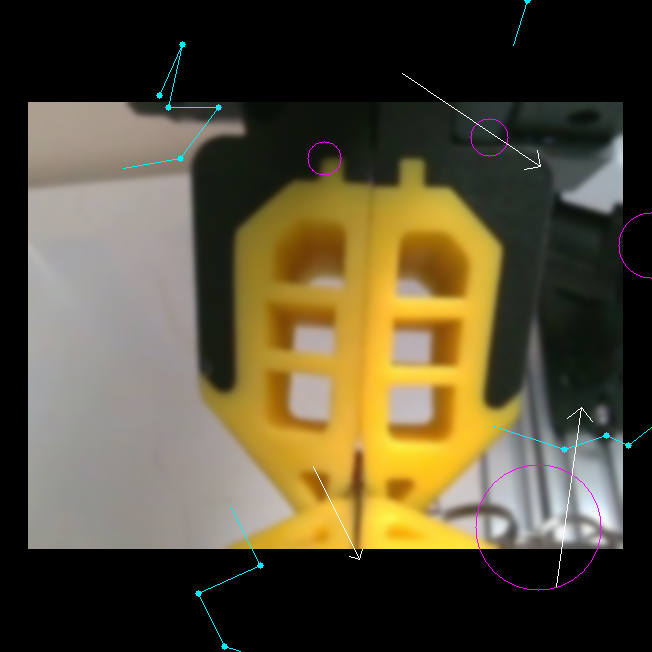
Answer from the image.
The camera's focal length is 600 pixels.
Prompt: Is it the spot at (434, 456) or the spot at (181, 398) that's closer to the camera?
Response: spot at (434, 456)

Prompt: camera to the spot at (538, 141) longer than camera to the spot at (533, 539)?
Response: no

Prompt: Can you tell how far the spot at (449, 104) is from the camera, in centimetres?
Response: 8.3

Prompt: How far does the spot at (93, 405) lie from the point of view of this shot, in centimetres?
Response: 56.3

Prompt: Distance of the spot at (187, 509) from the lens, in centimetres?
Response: 47.5

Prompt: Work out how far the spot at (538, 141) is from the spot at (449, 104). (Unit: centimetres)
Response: 4.7

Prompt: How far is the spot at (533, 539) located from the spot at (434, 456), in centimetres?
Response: 34.6

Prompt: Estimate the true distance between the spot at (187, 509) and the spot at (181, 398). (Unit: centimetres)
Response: 10.8

